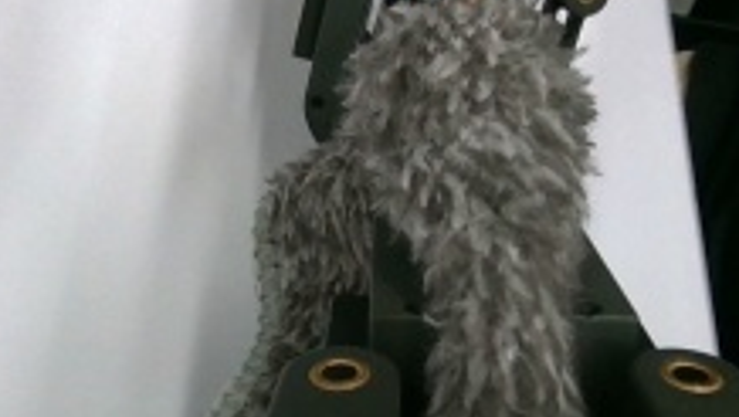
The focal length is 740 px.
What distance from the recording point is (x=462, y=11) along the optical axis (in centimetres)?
7.7

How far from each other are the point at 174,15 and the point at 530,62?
0.16m

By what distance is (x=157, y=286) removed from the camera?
0.19m

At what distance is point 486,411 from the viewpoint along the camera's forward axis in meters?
0.07

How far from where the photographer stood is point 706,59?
0.37 m

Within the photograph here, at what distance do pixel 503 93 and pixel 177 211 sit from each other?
138 millimetres

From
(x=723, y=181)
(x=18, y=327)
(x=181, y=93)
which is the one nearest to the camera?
(x=18, y=327)

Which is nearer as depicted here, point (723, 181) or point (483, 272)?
point (483, 272)

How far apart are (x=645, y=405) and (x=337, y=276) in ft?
0.14

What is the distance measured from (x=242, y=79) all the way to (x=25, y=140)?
0.194 feet

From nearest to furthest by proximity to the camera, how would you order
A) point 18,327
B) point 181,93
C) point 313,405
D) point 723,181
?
1. point 313,405
2. point 18,327
3. point 181,93
4. point 723,181

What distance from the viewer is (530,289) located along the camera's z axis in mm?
70

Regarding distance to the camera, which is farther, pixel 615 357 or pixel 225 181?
pixel 225 181

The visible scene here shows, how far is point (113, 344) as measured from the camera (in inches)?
7.17

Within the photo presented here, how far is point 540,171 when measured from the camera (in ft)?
0.24

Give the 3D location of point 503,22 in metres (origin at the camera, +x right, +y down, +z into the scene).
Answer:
(0.014, -0.019, 0.076)

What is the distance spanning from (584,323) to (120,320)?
0.14 meters

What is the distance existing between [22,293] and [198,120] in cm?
6.3

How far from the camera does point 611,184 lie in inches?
8.25

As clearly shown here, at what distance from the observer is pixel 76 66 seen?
0.679 ft

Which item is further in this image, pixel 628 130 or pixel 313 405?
pixel 628 130

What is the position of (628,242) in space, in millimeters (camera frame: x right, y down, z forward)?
(73, 10, 204)

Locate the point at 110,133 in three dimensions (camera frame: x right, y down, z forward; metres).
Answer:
(-0.069, -0.020, 0.201)
